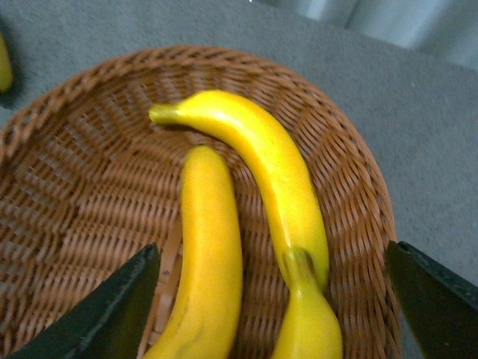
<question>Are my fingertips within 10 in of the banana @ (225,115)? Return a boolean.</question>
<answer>true</answer>
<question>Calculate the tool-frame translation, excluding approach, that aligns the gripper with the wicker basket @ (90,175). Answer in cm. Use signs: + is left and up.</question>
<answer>+12.4, -4.0</answer>
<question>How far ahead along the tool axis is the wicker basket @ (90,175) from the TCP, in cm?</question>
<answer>12.6</answer>
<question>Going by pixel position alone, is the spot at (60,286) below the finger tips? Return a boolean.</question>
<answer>true</answer>
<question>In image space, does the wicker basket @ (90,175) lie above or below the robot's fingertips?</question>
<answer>above</answer>
